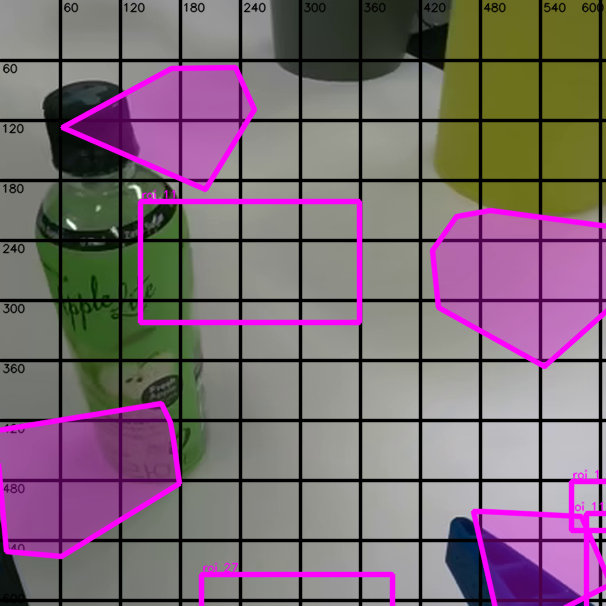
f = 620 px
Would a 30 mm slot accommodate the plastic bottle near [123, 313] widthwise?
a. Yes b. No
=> b. No
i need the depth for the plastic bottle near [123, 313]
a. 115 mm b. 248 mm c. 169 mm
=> b. 248 mm
